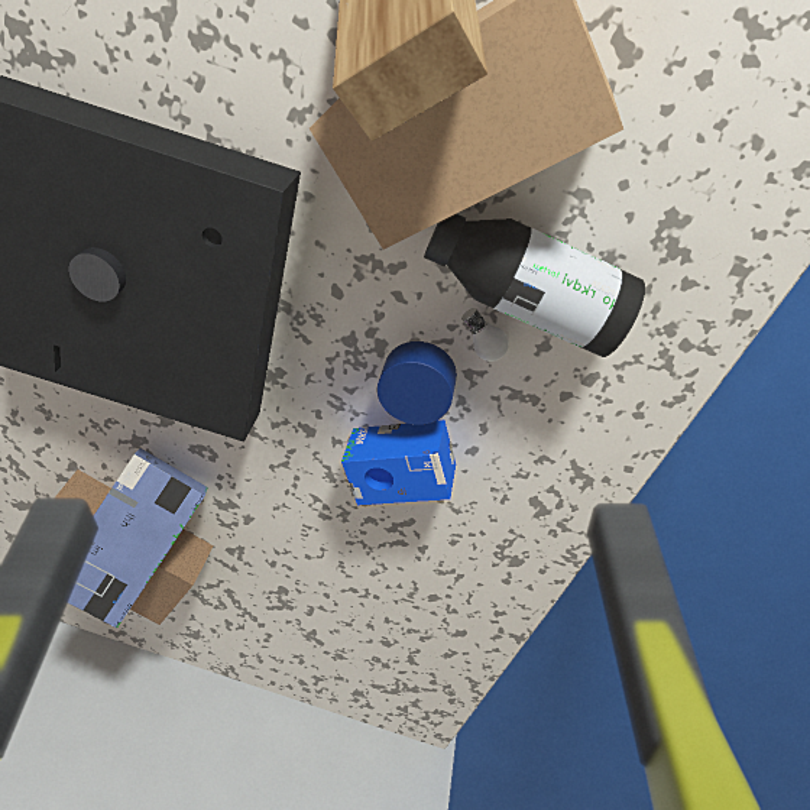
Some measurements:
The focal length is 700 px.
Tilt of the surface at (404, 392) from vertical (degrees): 90 degrees
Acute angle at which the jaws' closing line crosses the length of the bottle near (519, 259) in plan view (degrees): 22 degrees
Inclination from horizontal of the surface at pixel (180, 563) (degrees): 90 degrees
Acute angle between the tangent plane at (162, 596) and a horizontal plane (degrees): 0 degrees
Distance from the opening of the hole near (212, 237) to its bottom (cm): 0.4 cm
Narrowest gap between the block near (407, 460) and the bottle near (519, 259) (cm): 11.3 cm
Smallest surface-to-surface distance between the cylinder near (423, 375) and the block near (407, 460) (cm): 1.7 cm
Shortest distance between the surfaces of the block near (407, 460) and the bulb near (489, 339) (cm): 6.8 cm
